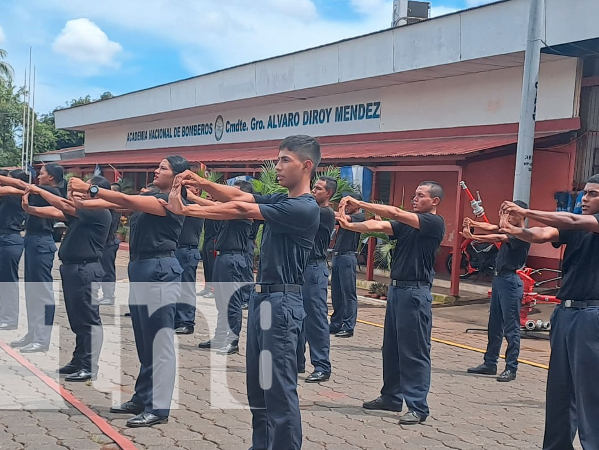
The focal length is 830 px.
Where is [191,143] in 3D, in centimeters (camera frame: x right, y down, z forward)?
(-379, -286, 2914)

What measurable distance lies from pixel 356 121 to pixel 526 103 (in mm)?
9033

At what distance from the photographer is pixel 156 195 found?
6.85 metres

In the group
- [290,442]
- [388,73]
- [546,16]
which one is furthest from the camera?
[388,73]

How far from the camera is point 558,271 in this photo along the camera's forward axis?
1487 centimetres

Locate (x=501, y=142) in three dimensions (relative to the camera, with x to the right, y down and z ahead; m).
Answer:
(3.70, -1.52, 15.13)

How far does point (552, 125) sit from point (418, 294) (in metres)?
9.23

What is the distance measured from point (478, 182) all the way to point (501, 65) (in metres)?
2.39

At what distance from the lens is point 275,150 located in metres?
23.1

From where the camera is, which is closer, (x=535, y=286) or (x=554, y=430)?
(x=554, y=430)

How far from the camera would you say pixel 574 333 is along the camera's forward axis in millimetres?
5603

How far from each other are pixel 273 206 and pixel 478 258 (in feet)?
41.0

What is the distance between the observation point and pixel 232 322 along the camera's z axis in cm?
964

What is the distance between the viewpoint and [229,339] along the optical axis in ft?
31.5

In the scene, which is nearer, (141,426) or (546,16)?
(141,426)

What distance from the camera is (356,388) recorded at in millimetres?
7980

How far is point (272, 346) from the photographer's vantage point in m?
4.90

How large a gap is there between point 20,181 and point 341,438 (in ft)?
18.6

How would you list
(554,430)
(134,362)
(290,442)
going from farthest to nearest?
(134,362) > (554,430) > (290,442)

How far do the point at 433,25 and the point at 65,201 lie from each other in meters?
10.8

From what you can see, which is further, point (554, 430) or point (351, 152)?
point (351, 152)

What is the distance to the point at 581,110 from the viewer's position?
14.8m

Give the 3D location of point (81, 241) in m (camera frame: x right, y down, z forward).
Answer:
(-2.04, 0.15, 7.78)
